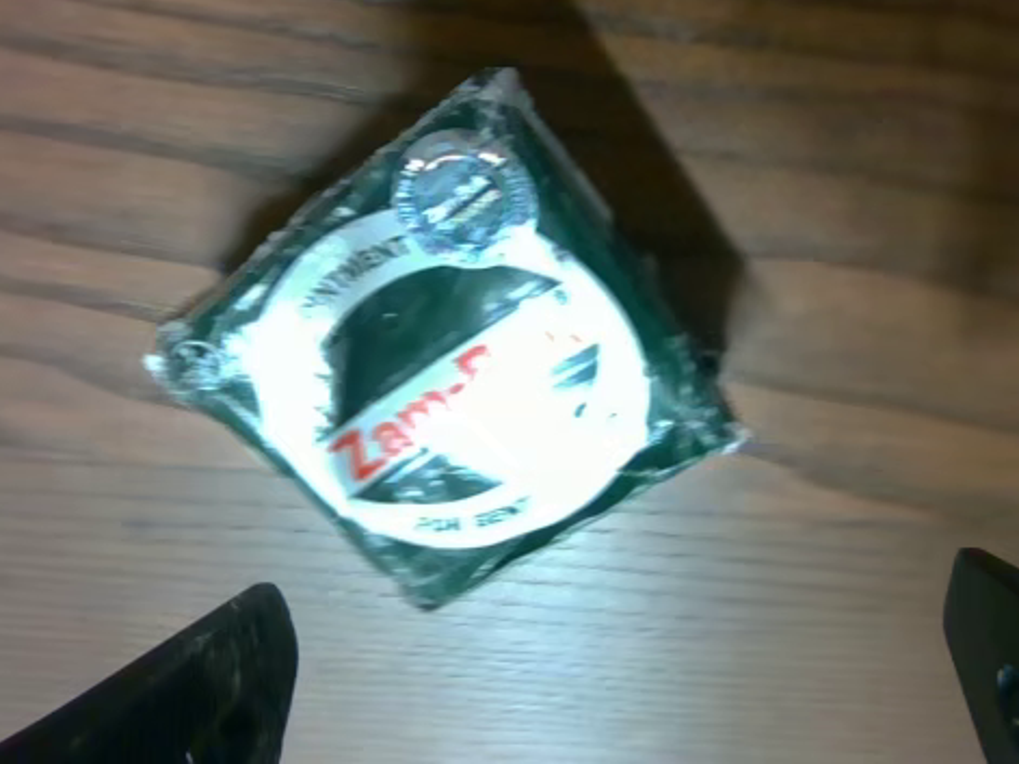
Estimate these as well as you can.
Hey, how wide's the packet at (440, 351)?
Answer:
Looks like 6.1 cm.
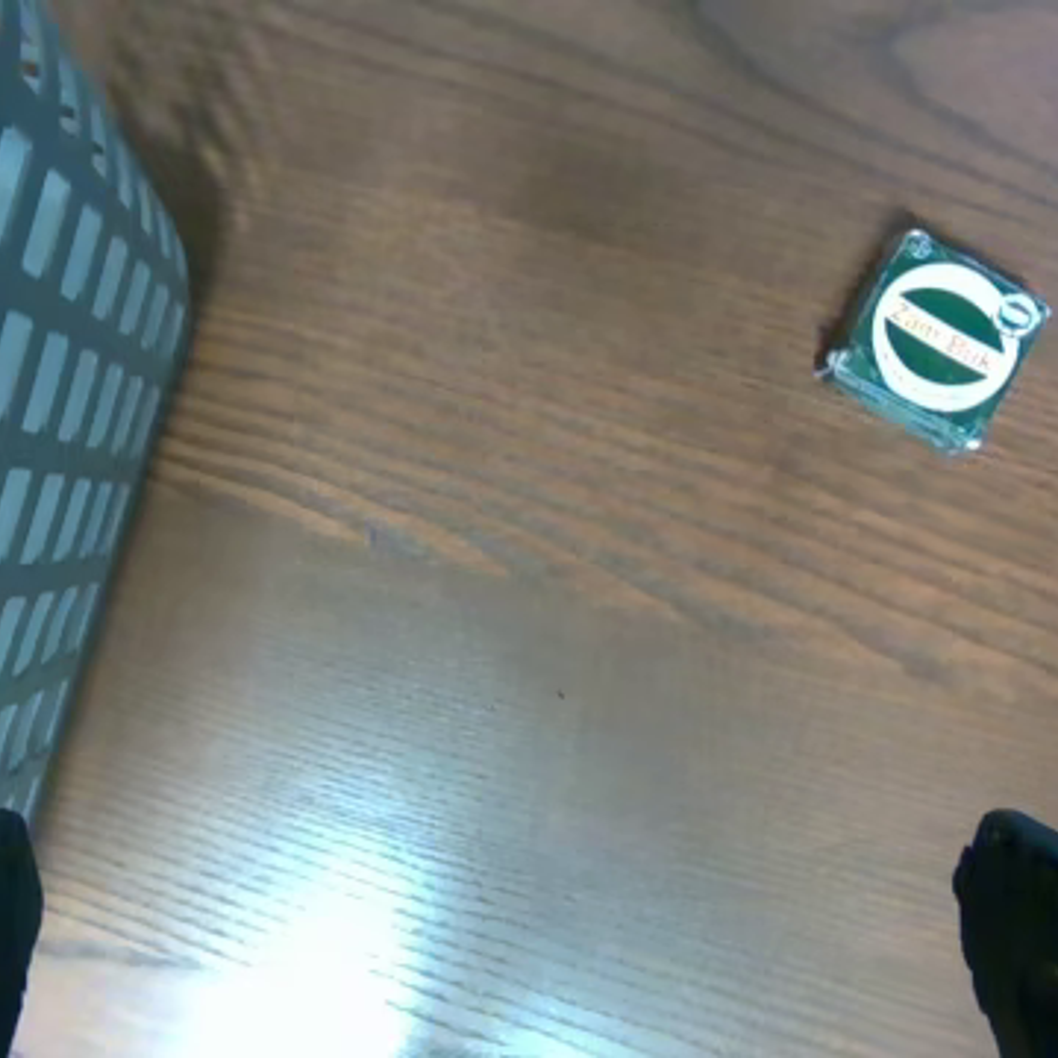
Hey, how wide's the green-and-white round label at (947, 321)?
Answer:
Looks like 5.6 cm.
